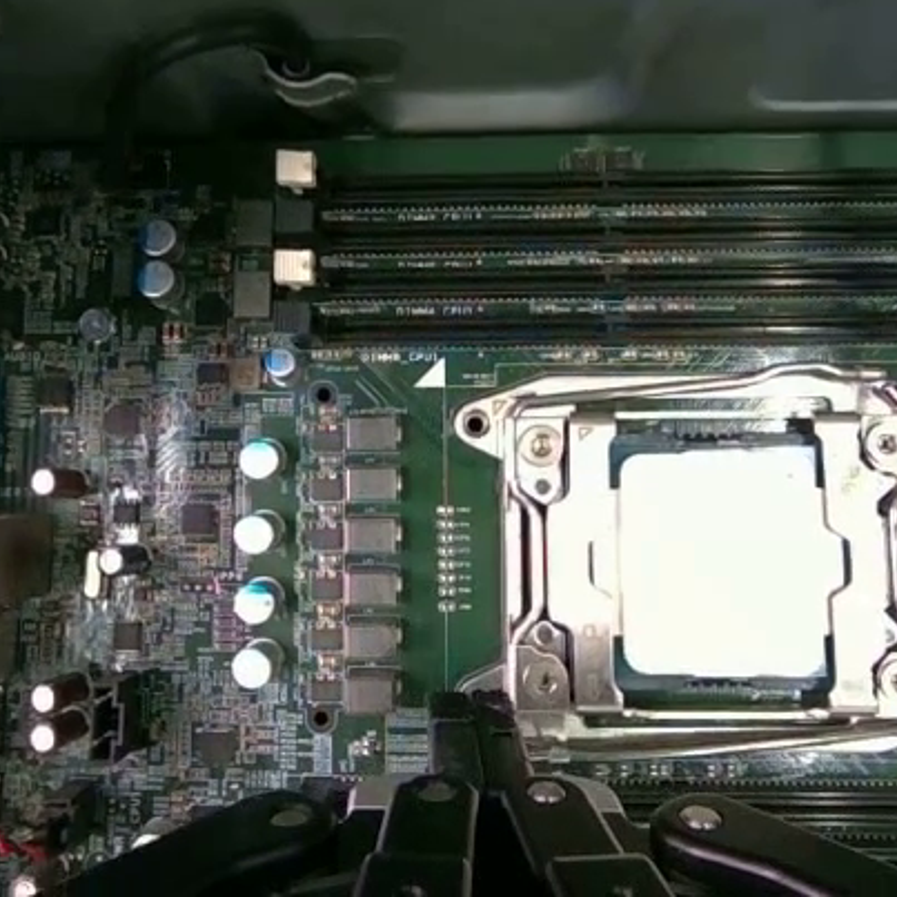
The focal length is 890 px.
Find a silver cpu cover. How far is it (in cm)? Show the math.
Location: (717, 553)
Edges: (711, 377), (724, 751)
Apparent span = sqrt((724 - 711)**2 + (751 - 377)**2) = 374 px
Real span ~ 7.4 cm
Depth = focal length * real span / apparent span = 890 * 7.4 / 374 = 17.6 cm
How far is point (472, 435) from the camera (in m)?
0.184
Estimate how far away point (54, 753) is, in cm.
17.8
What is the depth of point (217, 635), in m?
0.182
